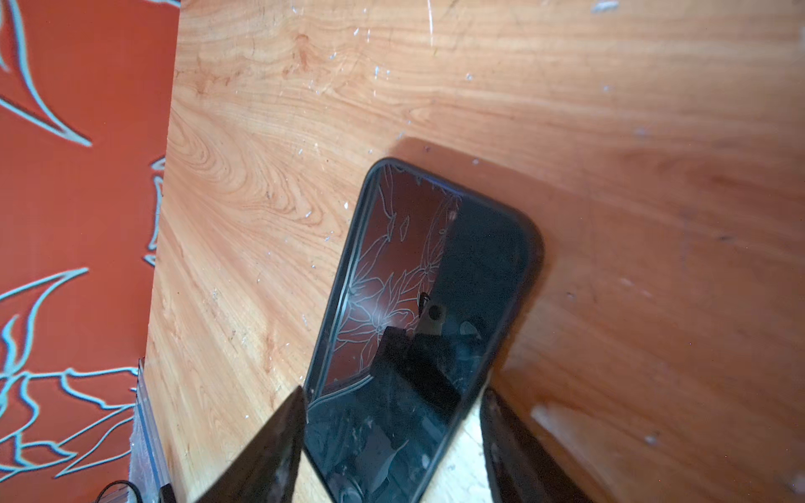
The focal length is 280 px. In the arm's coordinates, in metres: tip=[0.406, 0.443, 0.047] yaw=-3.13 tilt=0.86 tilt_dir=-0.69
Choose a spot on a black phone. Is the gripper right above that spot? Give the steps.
Black phone: pixel (440, 266)
Spot straight below the gripper: (415, 389)
Error right in the picture: about 0.012 m
Error up in the picture: about 0.043 m
Picture right, in the arm's axes = (cos(yaw), sin(yaw)) = (cos(-3.13), sin(-3.13)) = (-1.000, -0.012)
Picture up, in the arm's axes = (-sin(yaw), cos(yaw)) = (0.012, -1.000)
Move = error right * picture right + error up * picture up = 0.012 * (-1.000, -0.012) + 0.043 * (0.012, -1.000) = (-0.011, -0.043) m
Goal = tip + move = (0.406, 0.443) + (-0.011, -0.043) = (0.395, 0.400) m
Length of the move = sqrt((-0.011)^2 + (-0.043)^2) = 0.044 m
Lined up (within 0.02 m)? 0.044 >= 0.02, so no
